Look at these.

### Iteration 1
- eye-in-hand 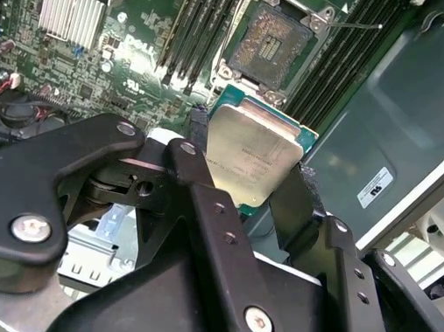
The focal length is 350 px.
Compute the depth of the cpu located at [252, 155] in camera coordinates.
The cpu located at [252, 155] sits about 147 mm away.

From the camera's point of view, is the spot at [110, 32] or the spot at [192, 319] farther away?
That's the spot at [110, 32].


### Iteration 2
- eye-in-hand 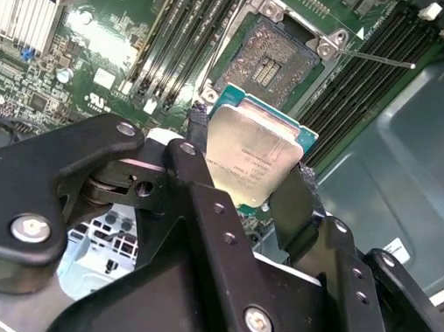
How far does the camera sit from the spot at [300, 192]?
Somewhere near 140 mm.

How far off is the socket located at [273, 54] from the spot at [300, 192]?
roughly 132 mm

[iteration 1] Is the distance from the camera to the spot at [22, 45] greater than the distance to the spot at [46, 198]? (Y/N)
Y

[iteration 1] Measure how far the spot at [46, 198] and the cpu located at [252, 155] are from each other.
~93 mm

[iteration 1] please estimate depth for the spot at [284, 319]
The spot at [284, 319] sits about 74 mm away.

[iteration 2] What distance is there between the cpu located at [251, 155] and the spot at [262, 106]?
Close to 20 mm.

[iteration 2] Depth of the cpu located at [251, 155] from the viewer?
Its depth is about 147 mm.

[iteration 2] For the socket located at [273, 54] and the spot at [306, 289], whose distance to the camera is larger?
The socket located at [273, 54] is more distant.

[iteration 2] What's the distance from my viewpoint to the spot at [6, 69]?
Around 251 mm.

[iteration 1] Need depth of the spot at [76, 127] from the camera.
The spot at [76, 127] sits about 93 mm away.

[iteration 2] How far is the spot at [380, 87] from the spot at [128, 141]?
212 mm or so.

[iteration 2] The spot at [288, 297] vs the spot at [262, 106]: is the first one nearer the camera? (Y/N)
Y

